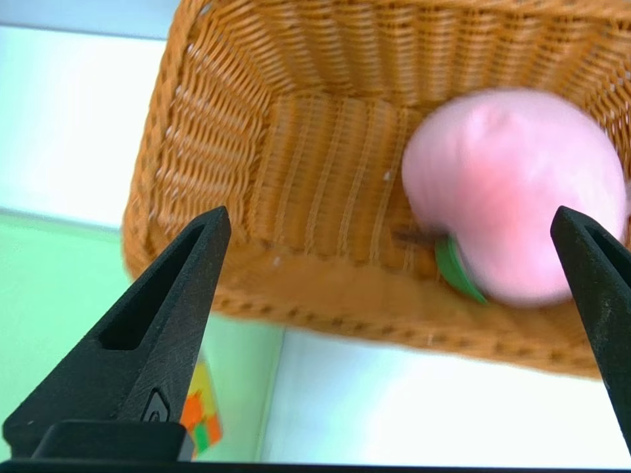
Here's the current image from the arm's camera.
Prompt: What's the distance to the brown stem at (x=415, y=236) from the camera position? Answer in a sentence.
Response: From where the picture was taken, the brown stem at (x=415, y=236) is about 29.4 centimetres away.

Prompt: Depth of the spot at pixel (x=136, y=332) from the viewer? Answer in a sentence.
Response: The photo places the spot at pixel (x=136, y=332) at a depth of 8.6 centimetres.

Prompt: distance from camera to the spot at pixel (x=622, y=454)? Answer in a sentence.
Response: The spot at pixel (x=622, y=454) is at a depth of 25.3 centimetres.

